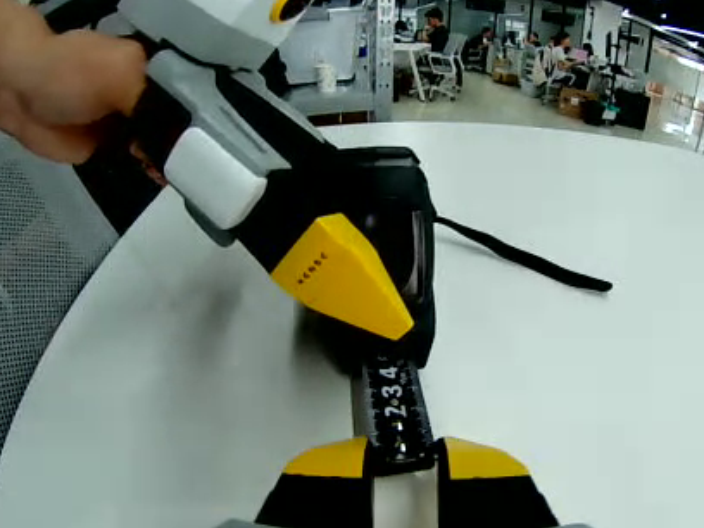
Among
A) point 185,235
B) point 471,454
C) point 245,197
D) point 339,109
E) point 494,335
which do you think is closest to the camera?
point 471,454

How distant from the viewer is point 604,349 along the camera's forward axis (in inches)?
6.16

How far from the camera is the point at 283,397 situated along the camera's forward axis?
0.512ft

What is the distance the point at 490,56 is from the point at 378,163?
6.154m

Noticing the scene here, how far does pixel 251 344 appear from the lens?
0.184 metres

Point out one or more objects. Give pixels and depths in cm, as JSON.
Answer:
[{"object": "case", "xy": [392, 223], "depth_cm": 13.4}]

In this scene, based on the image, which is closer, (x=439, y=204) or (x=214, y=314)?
(x=214, y=314)

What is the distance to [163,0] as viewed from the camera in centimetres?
8.5

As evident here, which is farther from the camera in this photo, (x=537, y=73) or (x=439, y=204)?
(x=537, y=73)

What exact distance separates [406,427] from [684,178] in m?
0.555

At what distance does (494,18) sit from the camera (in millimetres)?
4656

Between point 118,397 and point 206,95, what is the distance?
15.3cm

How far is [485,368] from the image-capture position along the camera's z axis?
0.523 feet

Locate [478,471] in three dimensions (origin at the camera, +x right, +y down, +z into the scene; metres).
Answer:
(0.031, 0.054, 0.079)

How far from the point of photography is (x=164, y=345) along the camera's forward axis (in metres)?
0.184

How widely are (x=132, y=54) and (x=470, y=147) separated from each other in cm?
39.2

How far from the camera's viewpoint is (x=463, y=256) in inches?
9.15

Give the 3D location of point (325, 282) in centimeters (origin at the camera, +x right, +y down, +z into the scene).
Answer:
(-0.9, 0.6, 12.1)
